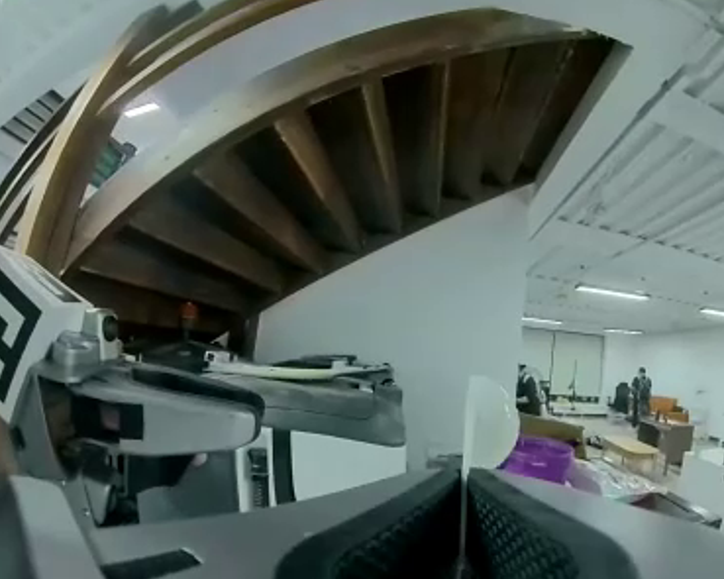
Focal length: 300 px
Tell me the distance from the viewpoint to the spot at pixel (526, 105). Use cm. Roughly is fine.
119 centimetres

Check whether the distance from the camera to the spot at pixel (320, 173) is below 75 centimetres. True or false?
false

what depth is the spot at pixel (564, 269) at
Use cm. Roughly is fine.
361 centimetres

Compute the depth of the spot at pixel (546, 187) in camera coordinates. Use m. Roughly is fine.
1.74 metres

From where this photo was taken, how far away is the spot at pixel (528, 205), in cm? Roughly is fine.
196 centimetres

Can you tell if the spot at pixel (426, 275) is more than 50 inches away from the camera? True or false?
true

